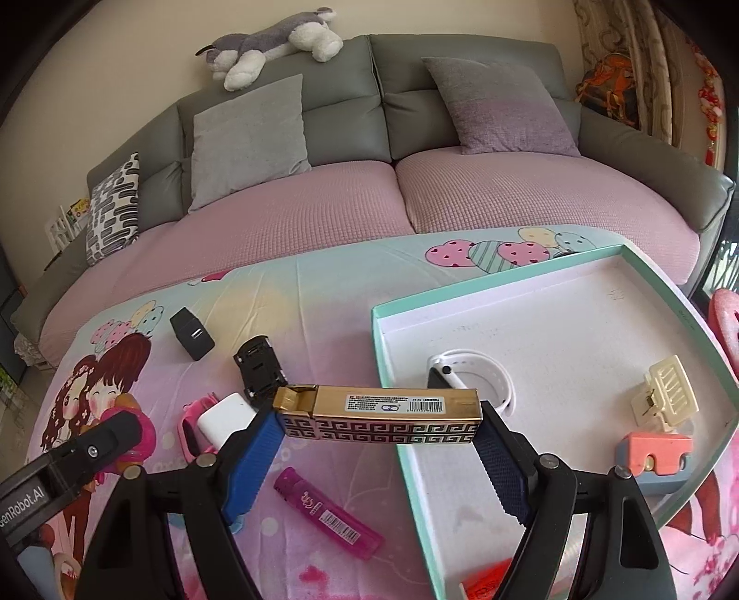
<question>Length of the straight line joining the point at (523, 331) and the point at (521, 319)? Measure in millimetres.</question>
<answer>13 mm.</answer>
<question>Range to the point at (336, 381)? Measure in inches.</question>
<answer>8.5 in.</answer>
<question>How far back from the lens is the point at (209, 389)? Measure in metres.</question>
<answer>0.229 m.</answer>
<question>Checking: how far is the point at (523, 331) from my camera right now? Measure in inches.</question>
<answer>8.3 in.</answer>
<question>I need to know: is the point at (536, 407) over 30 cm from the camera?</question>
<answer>No.</answer>
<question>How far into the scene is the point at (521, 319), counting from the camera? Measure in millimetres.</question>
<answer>218 mm.</answer>
